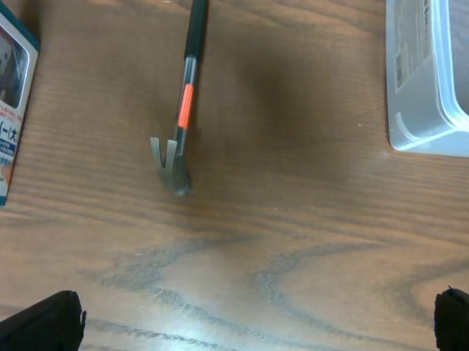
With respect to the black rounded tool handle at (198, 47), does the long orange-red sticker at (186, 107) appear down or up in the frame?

Down.

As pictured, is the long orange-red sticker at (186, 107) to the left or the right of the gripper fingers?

Left.

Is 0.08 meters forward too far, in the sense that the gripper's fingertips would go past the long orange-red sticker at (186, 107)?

No.

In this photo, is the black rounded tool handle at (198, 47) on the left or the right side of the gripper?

Left.

